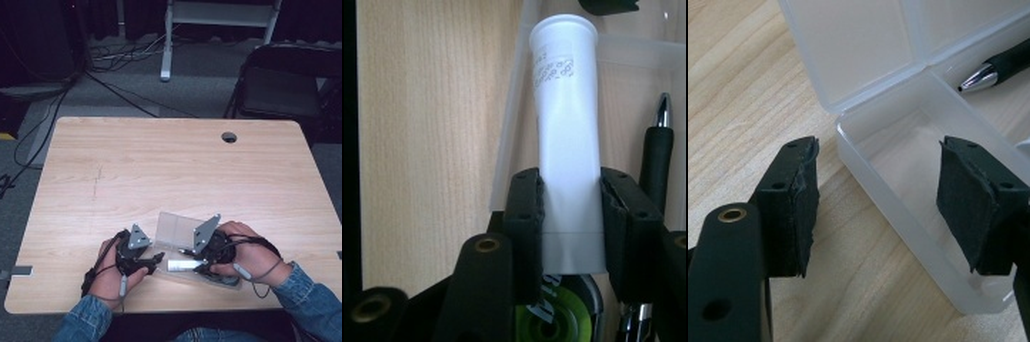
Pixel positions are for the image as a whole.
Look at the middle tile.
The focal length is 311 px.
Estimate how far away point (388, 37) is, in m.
0.140
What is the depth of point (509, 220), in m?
0.069
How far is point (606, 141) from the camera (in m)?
0.135
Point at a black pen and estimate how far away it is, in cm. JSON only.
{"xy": [656, 156], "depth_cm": 12.3}
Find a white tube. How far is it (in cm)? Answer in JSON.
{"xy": [565, 134], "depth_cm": 8.7}
